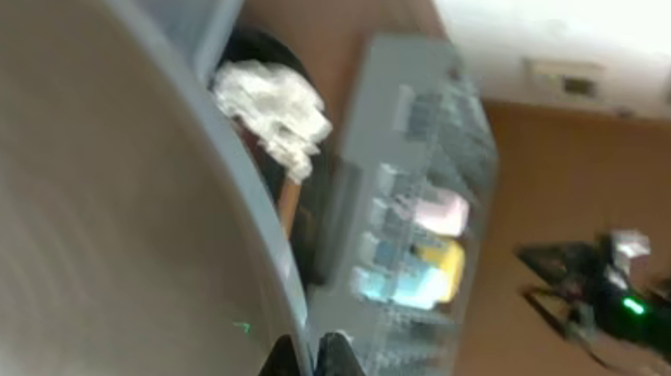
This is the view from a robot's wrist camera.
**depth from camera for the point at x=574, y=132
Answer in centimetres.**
Somewhere near 109.8 centimetres.

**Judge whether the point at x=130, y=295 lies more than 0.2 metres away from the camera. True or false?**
false

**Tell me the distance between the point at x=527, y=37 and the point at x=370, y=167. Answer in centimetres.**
~42.0 centimetres

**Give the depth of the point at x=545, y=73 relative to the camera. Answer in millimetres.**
Roughly 997 millimetres.

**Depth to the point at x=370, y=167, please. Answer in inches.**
I'd estimate 25.5 inches.

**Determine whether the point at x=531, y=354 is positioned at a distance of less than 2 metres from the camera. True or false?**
true

